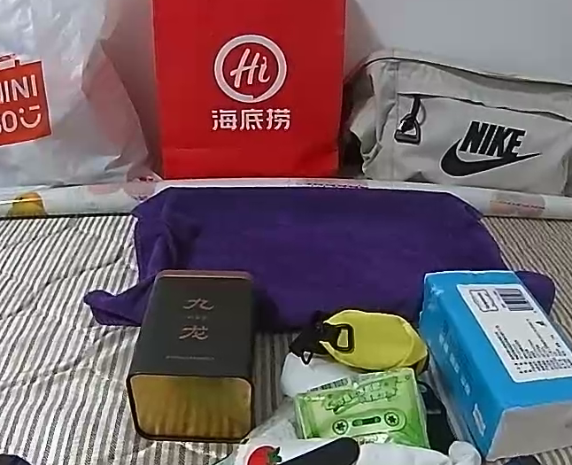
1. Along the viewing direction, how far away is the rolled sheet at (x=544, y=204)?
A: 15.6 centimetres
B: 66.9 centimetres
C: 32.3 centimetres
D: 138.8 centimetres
B
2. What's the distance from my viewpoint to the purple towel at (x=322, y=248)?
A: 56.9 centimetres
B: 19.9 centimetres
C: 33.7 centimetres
A
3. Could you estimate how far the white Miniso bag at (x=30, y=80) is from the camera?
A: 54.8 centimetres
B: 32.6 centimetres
A
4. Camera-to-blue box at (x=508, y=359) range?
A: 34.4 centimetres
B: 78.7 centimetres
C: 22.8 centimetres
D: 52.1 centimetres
A
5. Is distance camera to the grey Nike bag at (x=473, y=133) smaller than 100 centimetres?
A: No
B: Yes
B
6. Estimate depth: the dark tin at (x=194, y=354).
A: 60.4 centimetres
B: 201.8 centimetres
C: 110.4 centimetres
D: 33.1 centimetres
D
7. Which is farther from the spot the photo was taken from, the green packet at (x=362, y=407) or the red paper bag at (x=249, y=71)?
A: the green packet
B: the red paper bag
B
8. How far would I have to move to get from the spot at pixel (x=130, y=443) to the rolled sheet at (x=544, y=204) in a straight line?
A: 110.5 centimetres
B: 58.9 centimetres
B
